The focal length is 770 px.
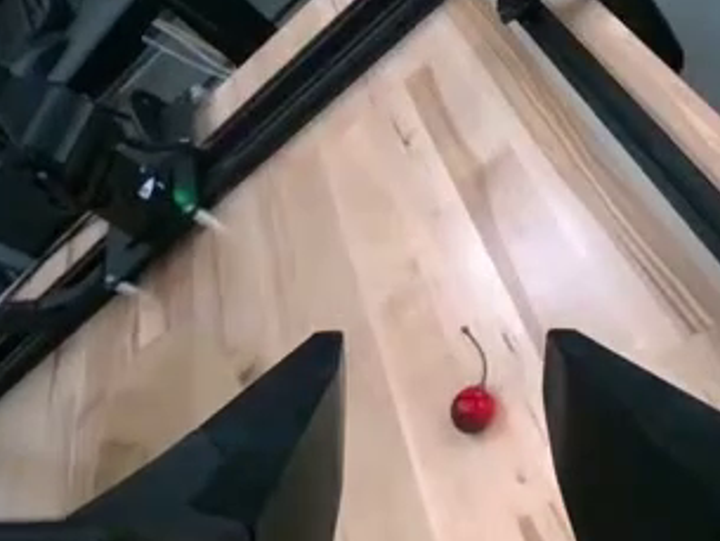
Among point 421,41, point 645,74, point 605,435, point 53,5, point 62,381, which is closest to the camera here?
point 605,435

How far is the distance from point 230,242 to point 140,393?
178 millimetres

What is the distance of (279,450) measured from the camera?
0.07 meters

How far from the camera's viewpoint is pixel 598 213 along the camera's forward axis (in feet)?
1.33

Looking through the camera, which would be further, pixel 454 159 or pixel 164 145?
pixel 164 145

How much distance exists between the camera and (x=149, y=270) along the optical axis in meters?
0.72

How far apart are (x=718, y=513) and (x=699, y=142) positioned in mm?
358

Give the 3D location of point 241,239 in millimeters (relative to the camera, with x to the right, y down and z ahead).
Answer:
(-98, -26, 639)

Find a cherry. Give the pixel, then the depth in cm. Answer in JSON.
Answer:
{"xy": [475, 405], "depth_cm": 38.8}

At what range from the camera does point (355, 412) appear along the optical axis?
456 millimetres

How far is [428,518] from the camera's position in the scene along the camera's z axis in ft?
1.27

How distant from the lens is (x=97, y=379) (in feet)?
2.25

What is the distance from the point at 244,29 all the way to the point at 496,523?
94.5 cm

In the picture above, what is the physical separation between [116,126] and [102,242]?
0.14 m

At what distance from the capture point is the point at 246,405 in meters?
0.08

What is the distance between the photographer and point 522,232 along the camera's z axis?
0.44m

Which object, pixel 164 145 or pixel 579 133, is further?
pixel 164 145

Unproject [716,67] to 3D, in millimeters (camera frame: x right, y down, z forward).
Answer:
(728, -414, 1515)
